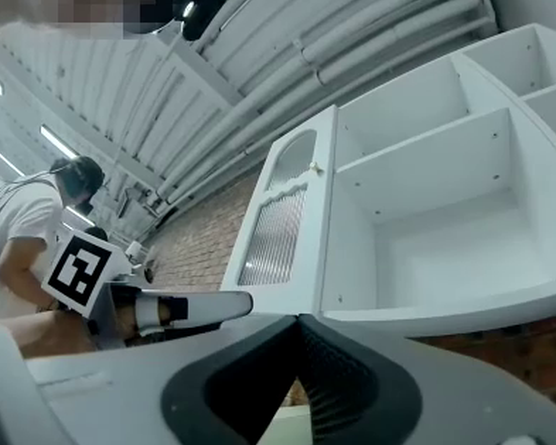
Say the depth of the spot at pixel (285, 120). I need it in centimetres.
140.6 centimetres

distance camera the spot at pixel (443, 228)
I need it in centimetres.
43.8 centimetres

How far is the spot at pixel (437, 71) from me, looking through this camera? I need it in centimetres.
42.8 centimetres

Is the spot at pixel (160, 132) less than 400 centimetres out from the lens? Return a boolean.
true

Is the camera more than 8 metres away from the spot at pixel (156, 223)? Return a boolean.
false

